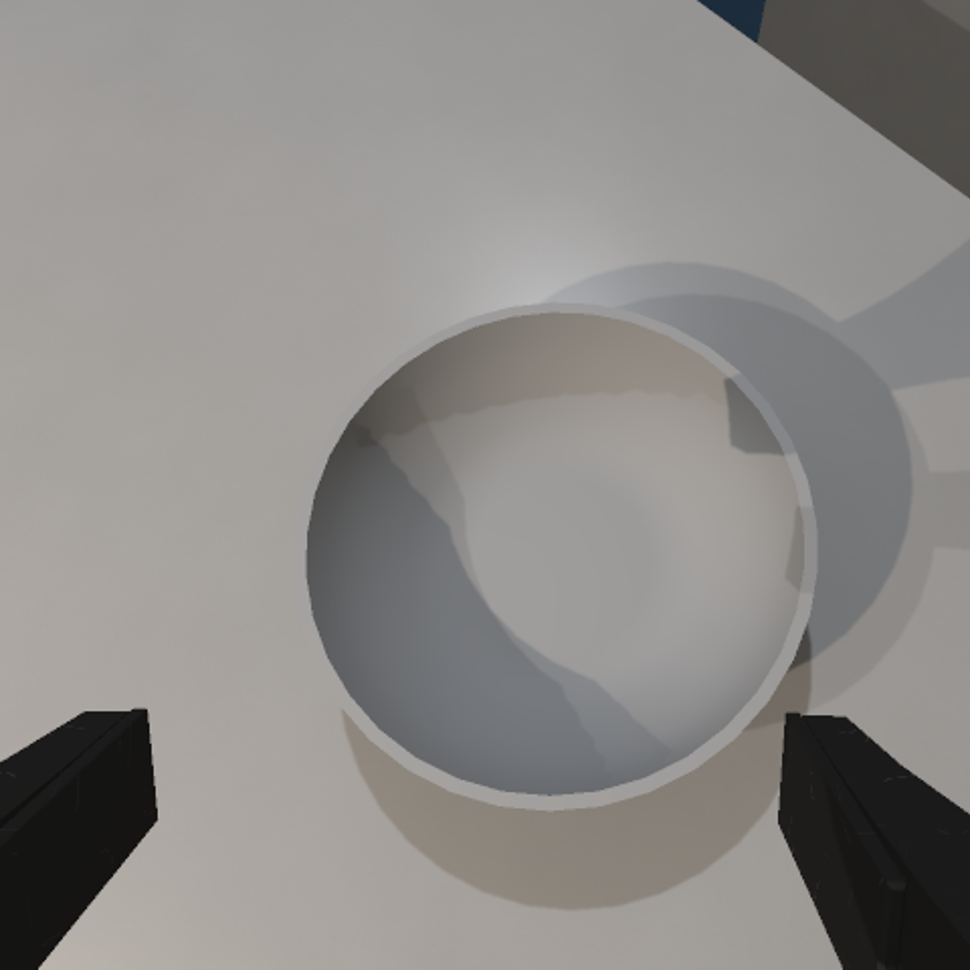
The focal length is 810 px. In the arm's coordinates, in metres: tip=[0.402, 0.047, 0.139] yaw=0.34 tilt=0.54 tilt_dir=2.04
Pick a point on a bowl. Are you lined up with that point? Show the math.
Bowl: at (554, 556)
Where the gripper would land: (538, 768)
Gap right in the image: about 0.002 m
Gap up in the image: about 0.054 m
Image right, in the arm's axes = (cos(yaw), sin(yaw)) = (cos(0.34), sin(0.34)) = (0.943, 0.333)
Image up, in the arm's axes = (-sin(yaw), cos(yaw)) = (-0.333, 0.943)
Move = gap right * image right + gap up * image up = 0.002 * (0.943, 0.333) + 0.054 * (-0.333, 0.943) = (-0.016, 0.052) m
New position = tip + move = (0.402, 0.047) + (-0.016, 0.052) = (0.386, 0.099) m
Length of the move = sqrt((-0.016)^2 + 0.052^2) = 0.054 m
Lined up (within 0.02 m)? 0.054 >= 0.02, so no
